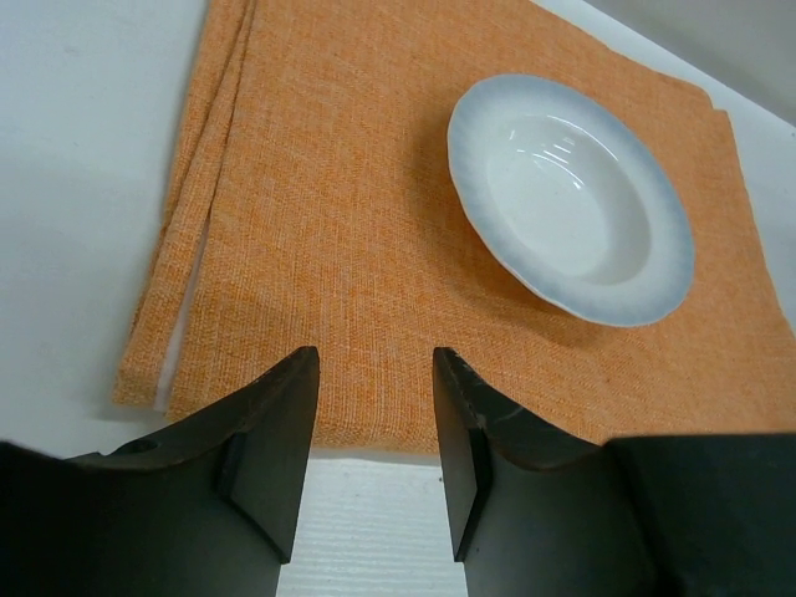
Prompt: Say the plate at (565,195) slides left. Does it end up farther from the gripper?
Response: no

Prompt: The location of the cloth at (316,223): how do I move the plate at (565,195) there, using the camera's left/right, up/down and forward/back? Give it in centimeters. Positive means left and down and forward.
Response: 15.4, 3.4, -8.8

